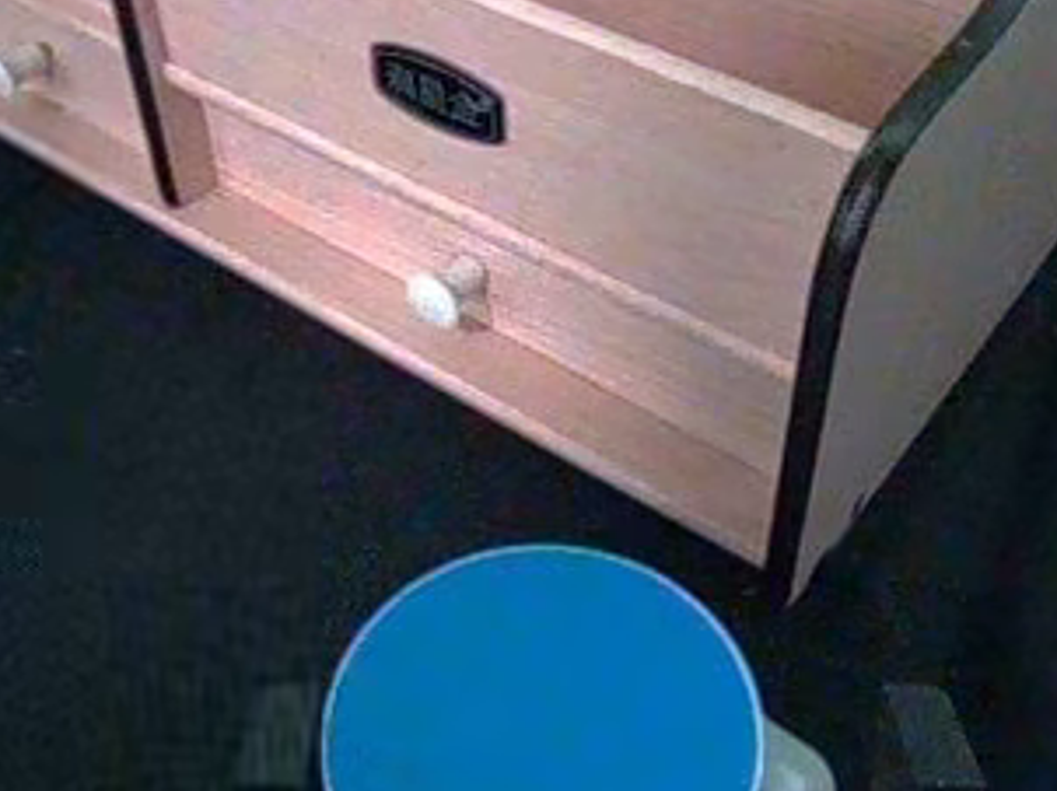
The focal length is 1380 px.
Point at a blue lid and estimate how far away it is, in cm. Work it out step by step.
Position in the image: (540, 747)
Opposite edges: (323, 747), (761, 747)
Size in pixels = 761 - 323 = 438 px
Actual size: about 5.2 cm
Distance from the camera = focal length * actual size / size in pixels = 1380 * 5.2 / 438 = 16.4 cm
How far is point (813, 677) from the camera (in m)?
0.234
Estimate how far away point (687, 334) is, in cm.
23.6
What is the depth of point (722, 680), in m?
0.168
